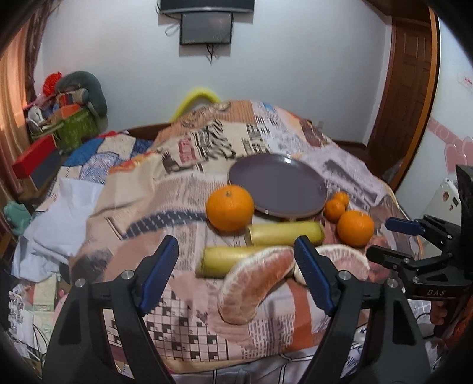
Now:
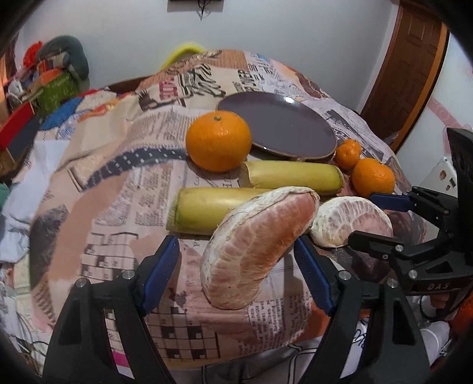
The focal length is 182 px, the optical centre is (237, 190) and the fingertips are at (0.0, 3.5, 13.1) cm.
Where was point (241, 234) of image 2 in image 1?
[242, 277]
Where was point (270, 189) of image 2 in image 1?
[263, 247]
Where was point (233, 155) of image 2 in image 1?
[241, 221]
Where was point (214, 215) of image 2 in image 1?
[227, 265]
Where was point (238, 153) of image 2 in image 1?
[244, 219]
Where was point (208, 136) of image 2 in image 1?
[222, 209]
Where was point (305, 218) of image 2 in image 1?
[284, 267]
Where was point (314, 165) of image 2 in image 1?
[302, 225]
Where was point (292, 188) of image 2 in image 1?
[275, 248]
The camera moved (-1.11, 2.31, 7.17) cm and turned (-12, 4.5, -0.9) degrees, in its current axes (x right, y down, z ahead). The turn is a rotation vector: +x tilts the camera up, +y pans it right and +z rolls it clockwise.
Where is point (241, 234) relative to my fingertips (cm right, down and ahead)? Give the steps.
Match in image 1: (242, 277)
Lens distortion: small
Corrected for the turn = (242, 277) rotated by (12, -4.5, 0.9) degrees = (227, 234)
Disparity in x = 227 − 241 = -14 px
Pixels from centre = 227 − 237 = -10 px
Depth = (focal length × move right − pixels from centre × move ahead) / disparity = (182 × (-1.11) − (-10) × 7.17) / (-14) = (-202.02 − (-71.7)) / (-14) = -130.32 / (-14) = 9.3 cm
Right of the camera = (x − centre x) × depth / focal length = (241 − 237) × 9.3 / 182 = 0.2 cm
Down from the camera = (y − centre y) × depth / focal length = (234 − 190) × 9.3 / 182 = 2.2 cm
From the fingertips = (right, down, depth) − fingertips = (0.2, 2.2, 9.3) − (0.0, 3.5, 13.1) = (0.2, -1.3, -3.8) cm
Is that point where the fingertips would close? no
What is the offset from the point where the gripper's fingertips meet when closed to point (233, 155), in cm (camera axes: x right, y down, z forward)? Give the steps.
Match in image 1: (241, 221)
Lens distortion: small
Corrected for the turn = (241, 221) rotated by (12, -4.5, 0.9) degrees = (227, 183)
Disparity in y = 183 − 155 = 28 px
Pixels from centre = 183 − 190 = -7 px
Depth = (focal length × move down − pixels from centre × move ahead) / disparity = (182 × 2.31 − (-7) × 7.17) / 28 = (420.42 − (-50.19)) / 28 = 470.61 / 28 = 16.8 cm
Right of the camera = (x − centre x) × depth / focal length = (233 − 237) × 16.8 / 182 = -0.4 cm
Down from the camera = (y − centre y) × depth / focal length = (155 − 190) × 16.8 / 182 = -3.2 cm
From the fingertips = (right, down, depth) − fingertips = (-0.4, -3.2, 16.8) − (0.0, 3.5, 13.1) = (-0.4, -6.7, 3.7) cm
Is that point where the fingertips would close? no
